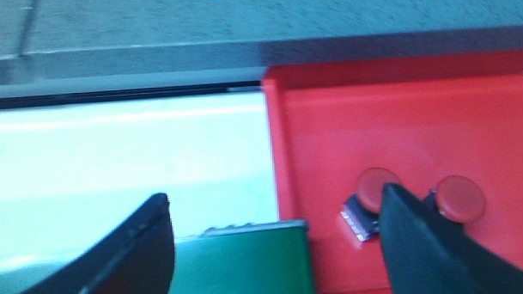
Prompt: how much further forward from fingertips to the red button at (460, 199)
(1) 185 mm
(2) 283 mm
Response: 1

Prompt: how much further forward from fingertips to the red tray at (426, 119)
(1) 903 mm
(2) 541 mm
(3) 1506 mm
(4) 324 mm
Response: 4

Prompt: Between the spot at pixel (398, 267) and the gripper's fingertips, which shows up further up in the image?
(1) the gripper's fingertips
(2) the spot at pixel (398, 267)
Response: 1

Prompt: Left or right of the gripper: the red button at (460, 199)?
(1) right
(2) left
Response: 1

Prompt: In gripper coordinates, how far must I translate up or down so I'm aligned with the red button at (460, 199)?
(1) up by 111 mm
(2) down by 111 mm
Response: 2

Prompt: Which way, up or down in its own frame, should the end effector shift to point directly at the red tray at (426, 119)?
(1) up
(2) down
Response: 2

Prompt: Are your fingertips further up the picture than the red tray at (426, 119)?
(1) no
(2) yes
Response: 1

